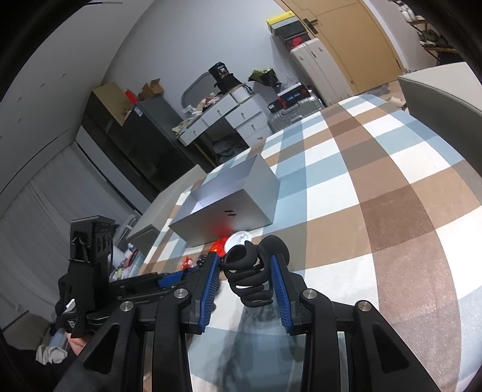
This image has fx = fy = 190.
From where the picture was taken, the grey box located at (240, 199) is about 22.9 centimetres away.
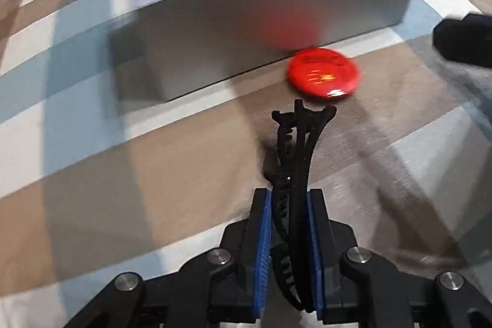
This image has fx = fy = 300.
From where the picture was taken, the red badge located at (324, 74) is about 16.9 centimetres away.
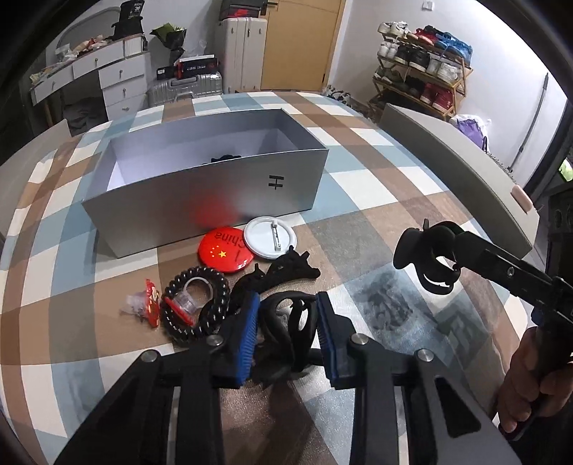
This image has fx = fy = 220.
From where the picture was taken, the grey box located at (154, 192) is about 11.9 centimetres away.
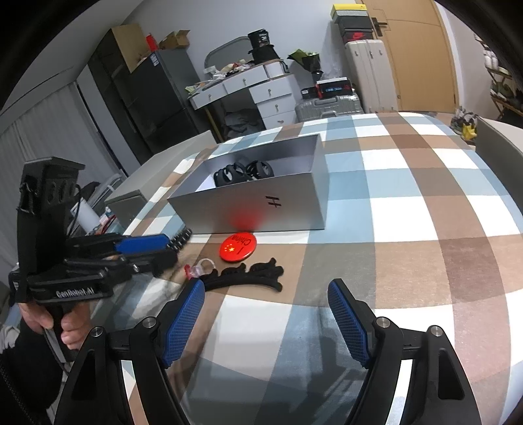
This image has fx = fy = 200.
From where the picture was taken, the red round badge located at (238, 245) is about 20.9 centimetres away.
